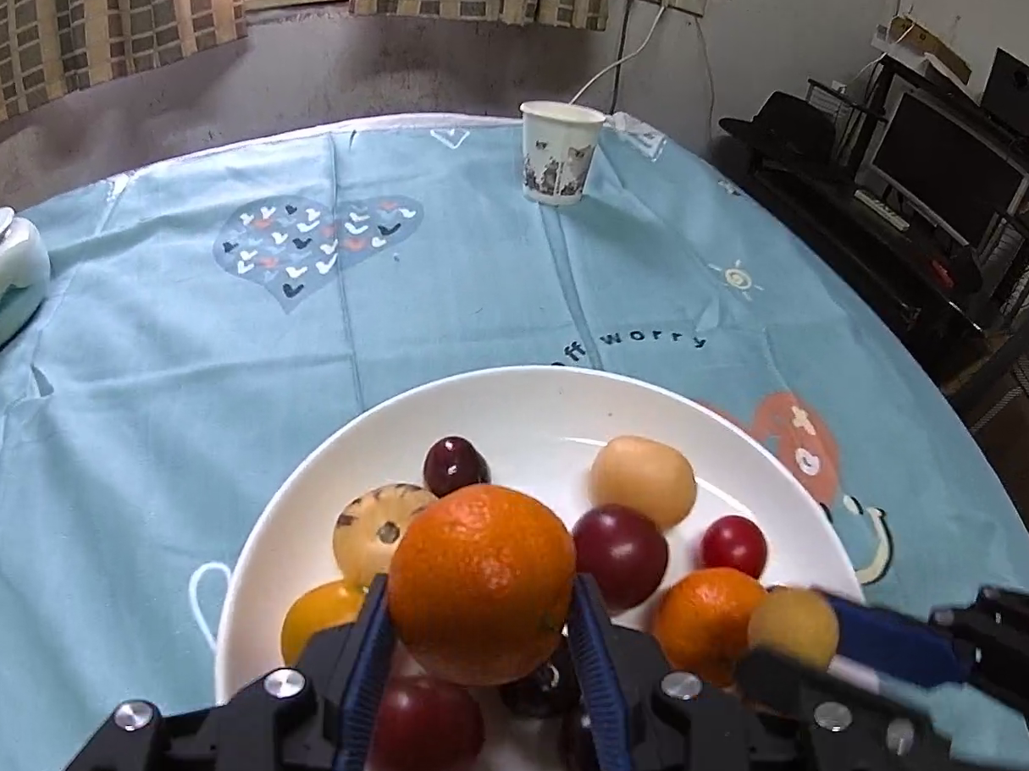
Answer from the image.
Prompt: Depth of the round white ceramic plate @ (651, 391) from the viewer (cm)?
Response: 23.6 cm

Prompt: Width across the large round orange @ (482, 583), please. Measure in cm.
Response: 3.9 cm

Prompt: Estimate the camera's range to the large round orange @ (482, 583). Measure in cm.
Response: 9.7 cm

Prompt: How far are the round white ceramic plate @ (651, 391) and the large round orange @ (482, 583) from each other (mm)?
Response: 169 mm

